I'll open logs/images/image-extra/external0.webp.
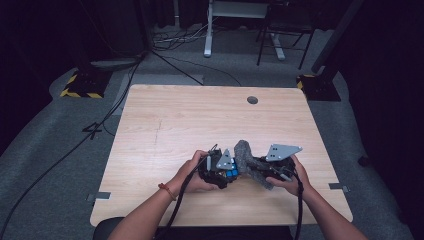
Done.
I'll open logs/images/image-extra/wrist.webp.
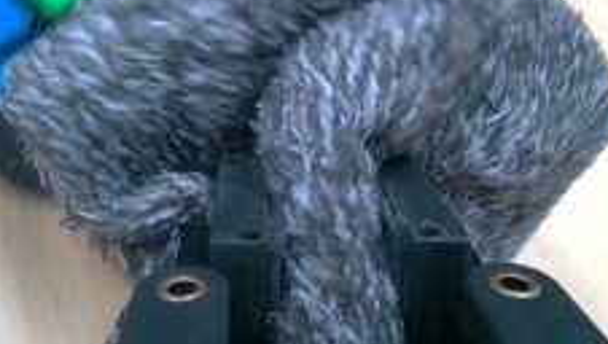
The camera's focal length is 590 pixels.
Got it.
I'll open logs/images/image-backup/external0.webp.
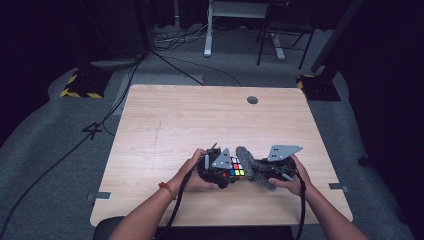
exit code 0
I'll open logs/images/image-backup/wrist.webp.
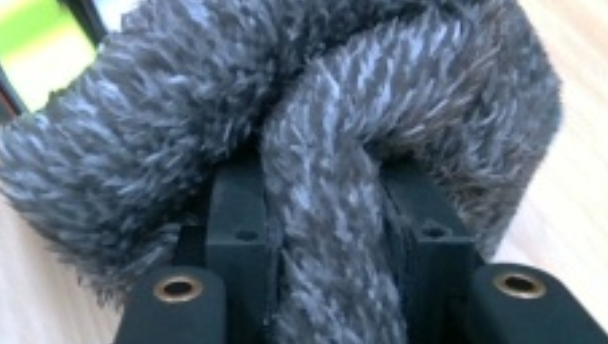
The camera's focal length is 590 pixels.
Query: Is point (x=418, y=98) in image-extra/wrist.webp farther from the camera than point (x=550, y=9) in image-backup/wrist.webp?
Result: no
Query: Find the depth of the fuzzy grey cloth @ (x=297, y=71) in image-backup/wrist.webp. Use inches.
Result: 4
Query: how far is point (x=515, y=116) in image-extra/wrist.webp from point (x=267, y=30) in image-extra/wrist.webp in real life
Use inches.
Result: 2
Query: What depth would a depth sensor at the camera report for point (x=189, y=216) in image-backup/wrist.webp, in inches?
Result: 4
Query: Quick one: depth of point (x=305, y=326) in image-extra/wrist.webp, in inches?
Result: 3
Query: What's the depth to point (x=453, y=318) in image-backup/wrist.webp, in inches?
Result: 3
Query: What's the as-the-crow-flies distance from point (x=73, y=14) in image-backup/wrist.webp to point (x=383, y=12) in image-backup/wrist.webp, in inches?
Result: 3
